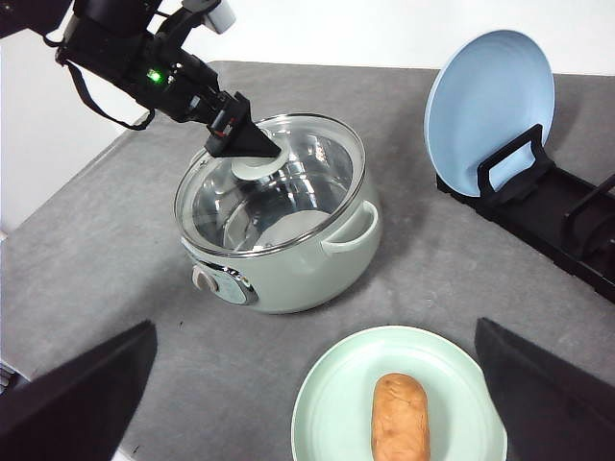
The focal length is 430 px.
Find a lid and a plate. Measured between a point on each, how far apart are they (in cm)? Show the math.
Lid: at (240, 206), depth ≈ 59.9 cm
Plate: at (494, 90), depth ≈ 55.0 cm
Gap across the image ≈ 35.9 cm
Depth gap = 59.9 - 55.0 = 4.9 cm
Total distance = √(gap across the image² + depth gap²) = √(35.9² + 4.9²) = 36.2 cm
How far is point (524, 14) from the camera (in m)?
0.682
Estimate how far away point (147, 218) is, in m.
0.755
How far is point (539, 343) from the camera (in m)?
0.449
